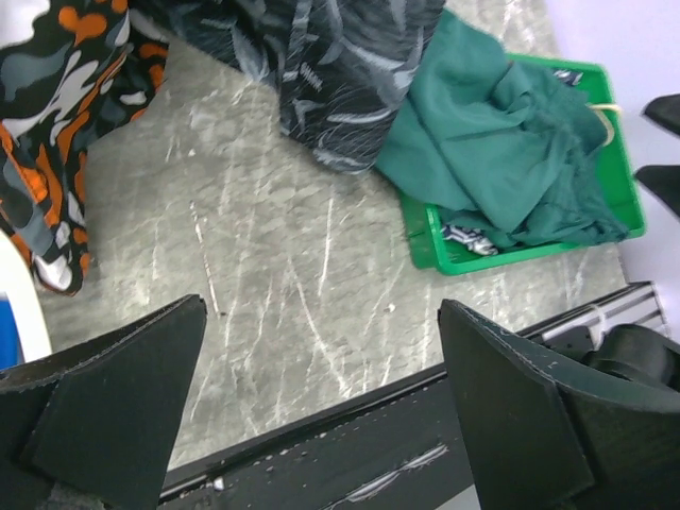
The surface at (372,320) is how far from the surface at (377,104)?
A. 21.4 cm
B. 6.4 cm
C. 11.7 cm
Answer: A. 21.4 cm
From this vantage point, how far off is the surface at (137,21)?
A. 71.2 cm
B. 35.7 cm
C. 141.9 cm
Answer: B. 35.7 cm
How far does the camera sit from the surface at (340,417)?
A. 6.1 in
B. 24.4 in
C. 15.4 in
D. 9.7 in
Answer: C. 15.4 in
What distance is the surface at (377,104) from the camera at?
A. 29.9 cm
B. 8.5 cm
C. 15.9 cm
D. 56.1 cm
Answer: A. 29.9 cm
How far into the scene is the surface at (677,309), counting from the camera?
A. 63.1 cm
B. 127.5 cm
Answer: A. 63.1 cm
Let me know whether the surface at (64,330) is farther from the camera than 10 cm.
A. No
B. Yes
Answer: B. Yes
